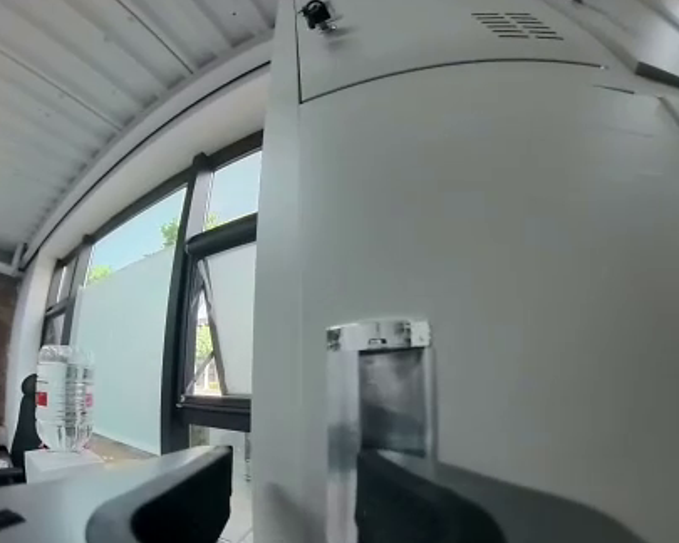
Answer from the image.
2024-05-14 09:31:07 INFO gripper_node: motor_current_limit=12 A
Could you work out the distance between pixel column 332, row 528 and the locker door at column 520, row 299? I need it in metres. Measured in 3D, the distance from pixel column 332, row 528 to the locker door at column 520, row 299 is 0.128 m.
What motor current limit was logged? 12 A
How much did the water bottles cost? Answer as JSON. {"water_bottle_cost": null, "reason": "can't tell from the photo"}
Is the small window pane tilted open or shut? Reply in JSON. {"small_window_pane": "tilted open"}
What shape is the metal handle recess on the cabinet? It is an upright rectangle.
Estimate the camera's range to the locker door at column 520, row 299. I need it in metres. Seen from the camera, the locker door at column 520, row 299 lies at a depth of 0.098 m.
